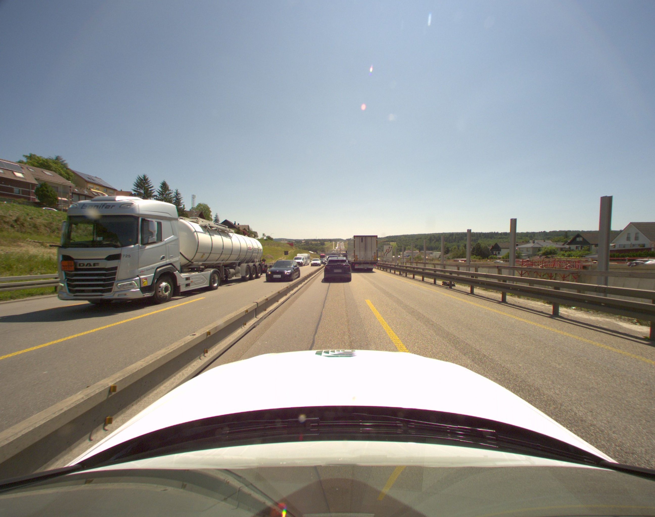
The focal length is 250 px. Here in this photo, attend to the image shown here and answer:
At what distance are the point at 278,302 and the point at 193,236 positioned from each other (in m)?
6.43

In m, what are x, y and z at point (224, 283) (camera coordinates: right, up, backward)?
(-5.83, -1.43, -13.21)

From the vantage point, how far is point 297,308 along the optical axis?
24.2 feet

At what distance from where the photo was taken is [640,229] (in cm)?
6593

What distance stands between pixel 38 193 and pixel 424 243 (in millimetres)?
70730

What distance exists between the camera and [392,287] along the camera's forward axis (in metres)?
12.6

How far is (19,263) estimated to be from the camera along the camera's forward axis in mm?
13909

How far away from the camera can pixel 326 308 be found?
7.32 metres

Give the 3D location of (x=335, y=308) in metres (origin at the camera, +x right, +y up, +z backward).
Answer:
(0.10, -1.55, -7.47)

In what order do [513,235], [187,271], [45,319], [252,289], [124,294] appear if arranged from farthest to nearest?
1. [513,235]
2. [252,289]
3. [187,271]
4. [124,294]
5. [45,319]

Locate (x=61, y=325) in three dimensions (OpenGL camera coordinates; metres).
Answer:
(-6.49, -1.61, -5.88)

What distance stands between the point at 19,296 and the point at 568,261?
50.5 metres

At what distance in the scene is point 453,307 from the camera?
7352 mm

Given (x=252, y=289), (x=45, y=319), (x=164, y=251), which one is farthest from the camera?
(x=252, y=289)

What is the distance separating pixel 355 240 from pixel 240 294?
17768mm

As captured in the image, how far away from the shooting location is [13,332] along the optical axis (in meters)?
5.39

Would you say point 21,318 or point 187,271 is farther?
point 187,271

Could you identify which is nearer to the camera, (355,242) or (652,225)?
(355,242)

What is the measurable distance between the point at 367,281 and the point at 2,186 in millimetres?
71959

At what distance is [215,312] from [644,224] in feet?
352

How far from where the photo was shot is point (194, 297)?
10.0m

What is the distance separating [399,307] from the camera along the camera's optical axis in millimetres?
7476

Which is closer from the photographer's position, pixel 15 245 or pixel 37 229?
pixel 15 245
